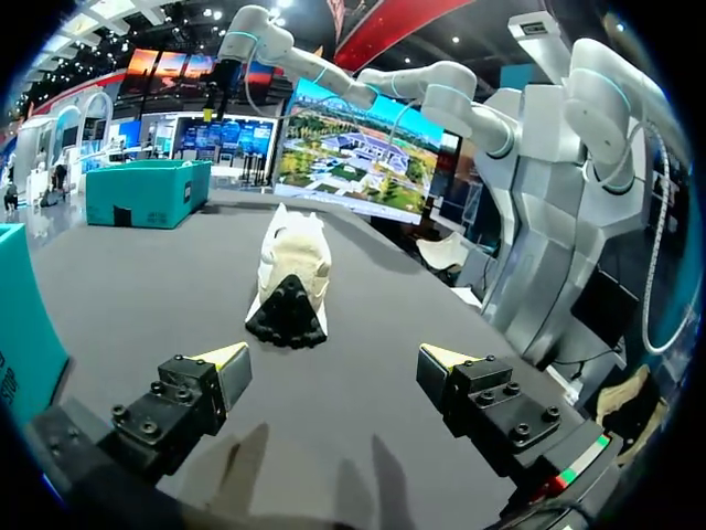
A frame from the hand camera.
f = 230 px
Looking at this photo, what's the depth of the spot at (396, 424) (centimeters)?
16.8 centimeters.
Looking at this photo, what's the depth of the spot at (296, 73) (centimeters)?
57.2 centimeters.
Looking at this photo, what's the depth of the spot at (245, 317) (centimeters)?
25.7 centimeters.
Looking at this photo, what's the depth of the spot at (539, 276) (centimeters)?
48.6 centimeters.
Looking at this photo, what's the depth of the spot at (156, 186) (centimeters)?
36.3 centimeters.
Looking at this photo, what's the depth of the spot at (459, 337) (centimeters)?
31.4 centimeters.
